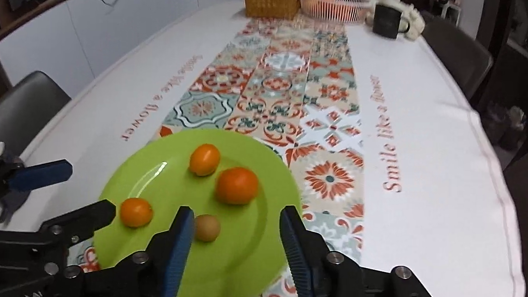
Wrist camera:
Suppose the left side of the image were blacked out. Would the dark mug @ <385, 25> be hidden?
No.
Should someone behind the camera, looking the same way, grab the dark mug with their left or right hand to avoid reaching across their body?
Right.
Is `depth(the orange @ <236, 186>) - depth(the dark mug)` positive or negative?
Negative.
